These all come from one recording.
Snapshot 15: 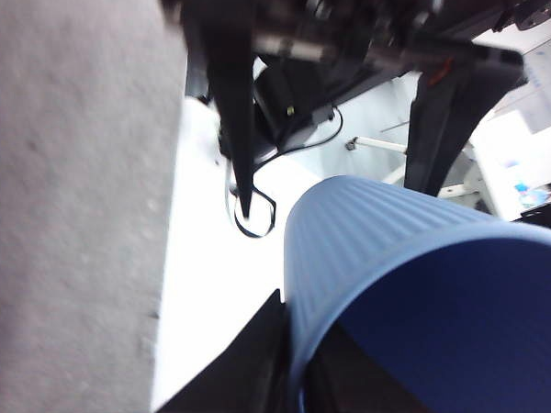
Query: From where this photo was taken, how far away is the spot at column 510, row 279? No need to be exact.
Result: It's about 13 cm away.
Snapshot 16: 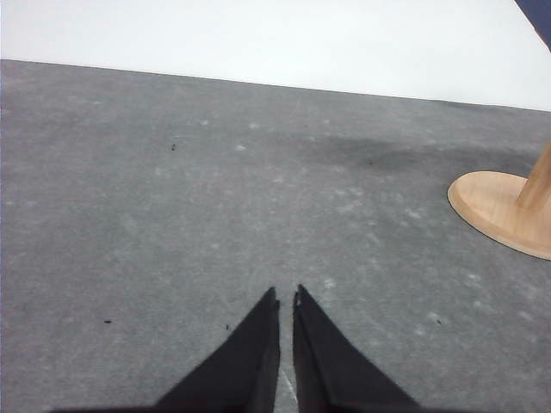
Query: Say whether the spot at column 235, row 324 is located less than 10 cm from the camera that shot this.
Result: Nope
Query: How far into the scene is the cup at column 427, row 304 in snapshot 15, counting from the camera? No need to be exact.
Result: 16 cm or so.
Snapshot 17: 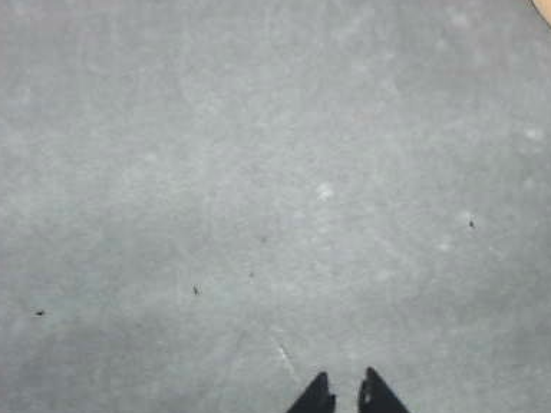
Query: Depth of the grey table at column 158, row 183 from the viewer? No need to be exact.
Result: Roughly 36 cm from the viewpoint.
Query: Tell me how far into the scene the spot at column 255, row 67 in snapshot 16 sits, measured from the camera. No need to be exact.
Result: Roughly 69 cm from the viewpoint.
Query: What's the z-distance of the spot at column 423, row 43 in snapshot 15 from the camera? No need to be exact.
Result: 17 cm, roughly.
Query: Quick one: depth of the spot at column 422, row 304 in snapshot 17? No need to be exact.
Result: Depth: 32 cm.
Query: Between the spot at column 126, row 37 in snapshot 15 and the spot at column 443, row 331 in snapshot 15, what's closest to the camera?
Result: Should be the spot at column 443, row 331 in snapshot 15.
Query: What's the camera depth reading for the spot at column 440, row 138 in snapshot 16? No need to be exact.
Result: Close to 59 cm.
